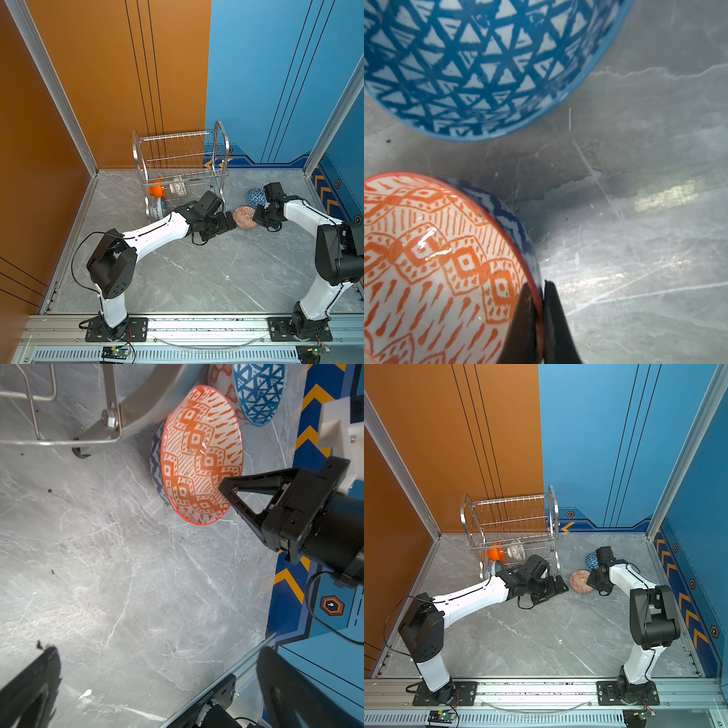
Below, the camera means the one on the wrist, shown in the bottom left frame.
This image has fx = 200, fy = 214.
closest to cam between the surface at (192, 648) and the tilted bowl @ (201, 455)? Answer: The closer one is the tilted bowl @ (201, 455).
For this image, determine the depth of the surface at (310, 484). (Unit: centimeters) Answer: The depth is 16.9 centimeters.
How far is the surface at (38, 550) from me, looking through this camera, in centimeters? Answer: The surface at (38, 550) sits about 15.7 centimeters away.
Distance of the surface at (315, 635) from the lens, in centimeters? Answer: Around 55.2 centimeters.
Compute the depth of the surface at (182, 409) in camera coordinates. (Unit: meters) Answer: I'd say 0.199 meters.
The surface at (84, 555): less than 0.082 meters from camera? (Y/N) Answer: N
